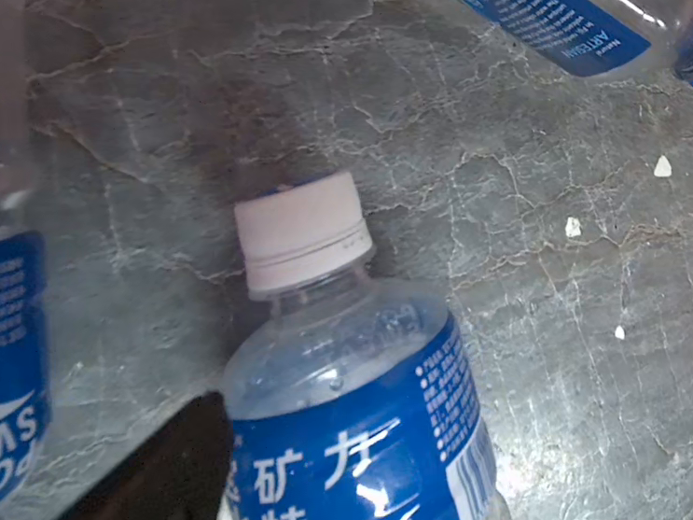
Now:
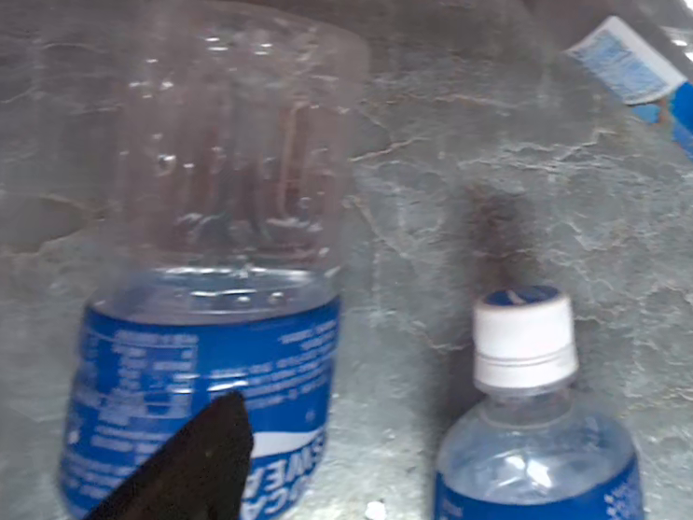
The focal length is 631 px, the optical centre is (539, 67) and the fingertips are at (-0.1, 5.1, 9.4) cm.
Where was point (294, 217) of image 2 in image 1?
out of view
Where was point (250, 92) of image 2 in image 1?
out of view
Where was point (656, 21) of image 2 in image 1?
out of view
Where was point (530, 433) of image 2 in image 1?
[320, 330]
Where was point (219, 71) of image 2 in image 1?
out of view
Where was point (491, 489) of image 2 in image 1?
[274, 401]
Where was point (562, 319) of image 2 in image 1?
[345, 197]
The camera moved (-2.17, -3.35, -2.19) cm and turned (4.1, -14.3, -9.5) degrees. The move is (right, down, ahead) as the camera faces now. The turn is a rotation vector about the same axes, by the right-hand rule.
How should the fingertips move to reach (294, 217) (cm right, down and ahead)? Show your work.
In image 1: out of view, so can't triangulate
Depth ≈ 16.7 cm
Right of the camera ≈ -6.5 cm
Down from the camera ≈ 3.7 cm
Offset = (right, down, depth) − fingertips = (-6.5, 3.7, 16.7) − (-0.1, 5.1, 9.4) = (-6.4, -1.4, 7.3) cm
Would closing now pinch that exact spot? no
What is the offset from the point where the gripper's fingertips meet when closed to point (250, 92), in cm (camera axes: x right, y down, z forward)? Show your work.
In image 1: out of view, so can't triangulate
Depth ≈ 16.1 cm
Right of the camera = (x − centre x) × depth / focal length = (250 − 539) × 16.1 / 631 = -7.4 cm
Down from the camera = (y − centre y) × depth / focal length = (92 − 67) × 16.1 / 631 = 0.6 cm
Offset = (right, down, depth) − fingertips = (-7.4, 0.6, 16.1) − (-0.1, 5.1, 9.4) = (-7.3, -4.5, 6.7) cm
Would closing now pinch that exact spot? no
